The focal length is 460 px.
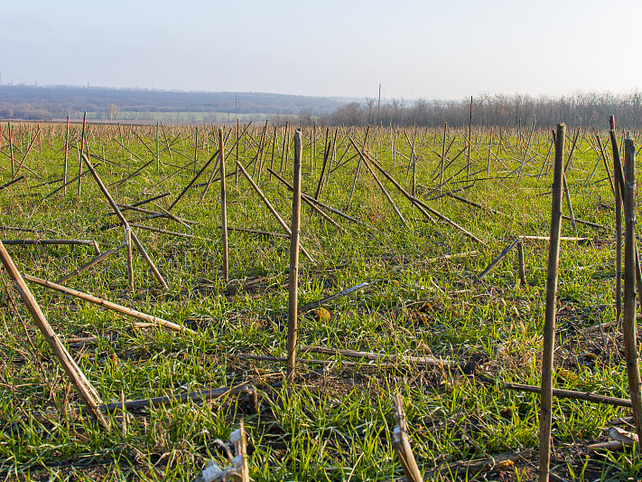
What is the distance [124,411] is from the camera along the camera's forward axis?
182 cm

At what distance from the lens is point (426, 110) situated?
195 ft

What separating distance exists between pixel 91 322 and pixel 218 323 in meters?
0.74

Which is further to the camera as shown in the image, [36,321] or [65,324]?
[65,324]

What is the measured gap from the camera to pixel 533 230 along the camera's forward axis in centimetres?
509

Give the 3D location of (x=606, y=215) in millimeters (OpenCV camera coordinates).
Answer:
(3507, -311, 5749)

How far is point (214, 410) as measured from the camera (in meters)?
2.03

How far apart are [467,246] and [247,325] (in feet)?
7.84

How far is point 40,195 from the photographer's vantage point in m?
6.68

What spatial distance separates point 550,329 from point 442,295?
175cm

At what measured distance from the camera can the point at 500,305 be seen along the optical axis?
3181 mm

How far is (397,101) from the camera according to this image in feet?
218

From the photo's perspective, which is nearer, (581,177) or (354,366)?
(354,366)

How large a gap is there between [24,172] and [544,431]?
36.6 ft

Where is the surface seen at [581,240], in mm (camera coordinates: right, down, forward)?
(2459, -8, 4406)

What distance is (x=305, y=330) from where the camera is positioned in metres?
2.79

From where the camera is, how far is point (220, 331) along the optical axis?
110 inches

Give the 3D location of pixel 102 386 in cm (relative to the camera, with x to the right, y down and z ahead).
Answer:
(-99, 66, 209)

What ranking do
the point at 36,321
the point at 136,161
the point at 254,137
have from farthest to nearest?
the point at 254,137 → the point at 136,161 → the point at 36,321

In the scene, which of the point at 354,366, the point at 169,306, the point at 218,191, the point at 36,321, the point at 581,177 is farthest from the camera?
the point at 581,177

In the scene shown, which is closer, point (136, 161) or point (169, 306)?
point (169, 306)

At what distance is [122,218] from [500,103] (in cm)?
4525

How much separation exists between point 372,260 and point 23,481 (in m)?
2.92
